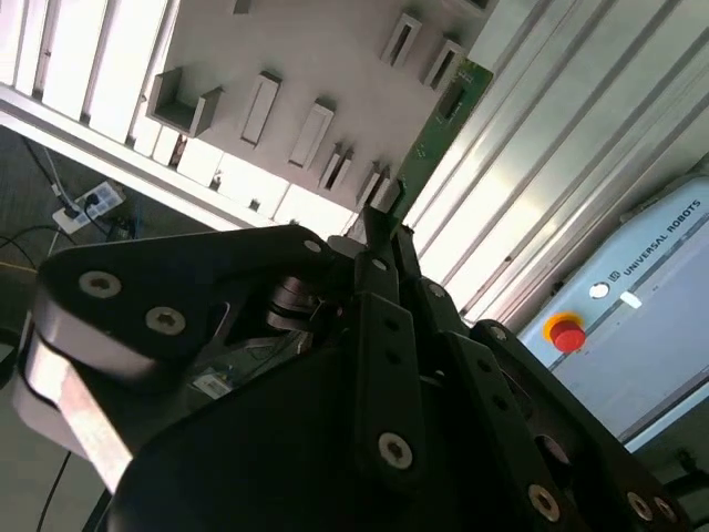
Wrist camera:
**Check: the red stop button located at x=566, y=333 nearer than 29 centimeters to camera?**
no

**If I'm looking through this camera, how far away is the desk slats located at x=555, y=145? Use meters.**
The desk slats located at x=555, y=145 sits about 0.371 meters away.

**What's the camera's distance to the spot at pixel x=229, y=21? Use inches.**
I'd estimate 12.7 inches.

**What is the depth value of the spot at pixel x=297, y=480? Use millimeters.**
The spot at pixel x=297, y=480 sits about 61 millimeters away.

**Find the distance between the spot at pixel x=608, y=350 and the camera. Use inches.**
About 17.3 inches.

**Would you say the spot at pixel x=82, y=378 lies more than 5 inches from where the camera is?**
no

